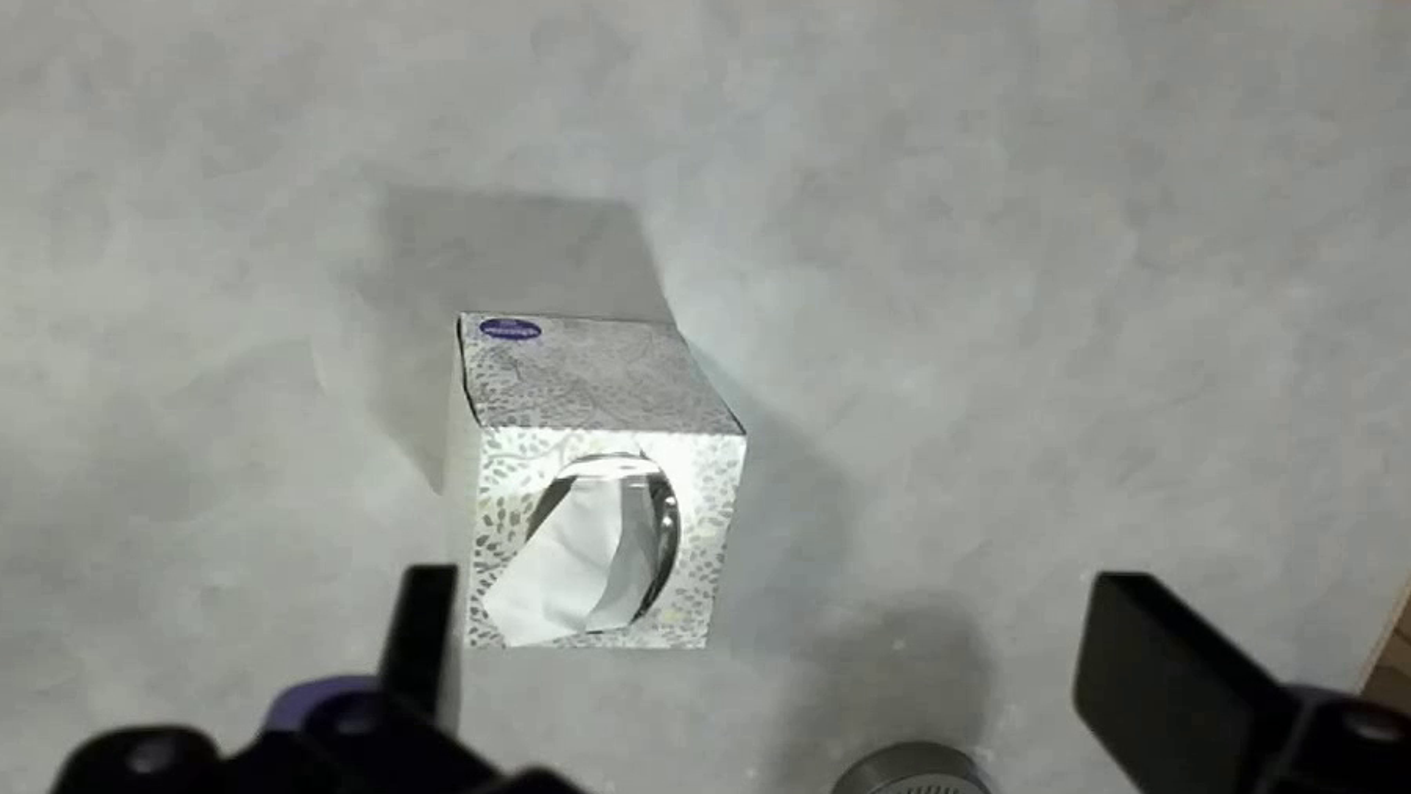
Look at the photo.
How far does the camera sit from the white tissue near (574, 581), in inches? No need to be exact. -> 18 inches
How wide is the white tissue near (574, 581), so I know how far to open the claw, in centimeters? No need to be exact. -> 8 centimeters
